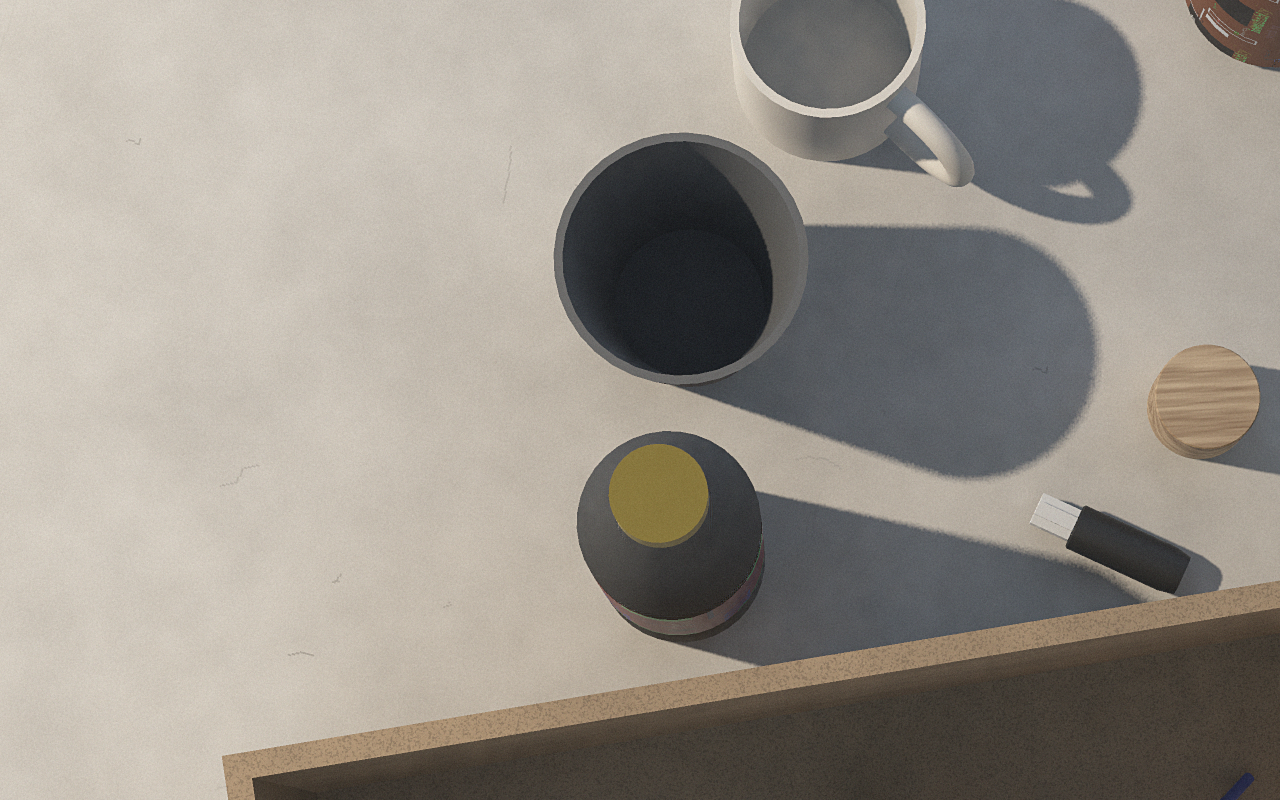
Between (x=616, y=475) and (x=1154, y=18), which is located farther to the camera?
(x=1154, y=18)

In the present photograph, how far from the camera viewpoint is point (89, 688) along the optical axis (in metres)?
1.422

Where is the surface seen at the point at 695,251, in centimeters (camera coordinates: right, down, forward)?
(2.0, -5.4, 142.9)

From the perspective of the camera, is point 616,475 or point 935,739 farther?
point 935,739

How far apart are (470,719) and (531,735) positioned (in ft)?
0.096

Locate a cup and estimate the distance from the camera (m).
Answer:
(681, 258), 1.429 m

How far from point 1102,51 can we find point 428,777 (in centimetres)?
35.9

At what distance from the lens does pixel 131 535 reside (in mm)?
1428

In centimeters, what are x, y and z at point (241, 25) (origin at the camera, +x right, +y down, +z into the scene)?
(-14.6, -13.8, 145.0)

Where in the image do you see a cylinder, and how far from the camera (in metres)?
[1203, 401], 1.385 metres

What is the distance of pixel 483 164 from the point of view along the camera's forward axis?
1.440 metres

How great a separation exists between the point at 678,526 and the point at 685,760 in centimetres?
23.6

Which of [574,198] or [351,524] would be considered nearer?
[574,198]

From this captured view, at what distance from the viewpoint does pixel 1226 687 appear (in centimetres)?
140.2

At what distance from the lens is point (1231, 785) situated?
1.398 metres

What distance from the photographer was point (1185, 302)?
1423 mm

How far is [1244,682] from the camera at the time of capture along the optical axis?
140.2 cm

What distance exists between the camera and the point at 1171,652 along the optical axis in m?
1.405

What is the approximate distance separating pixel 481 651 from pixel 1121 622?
274 millimetres
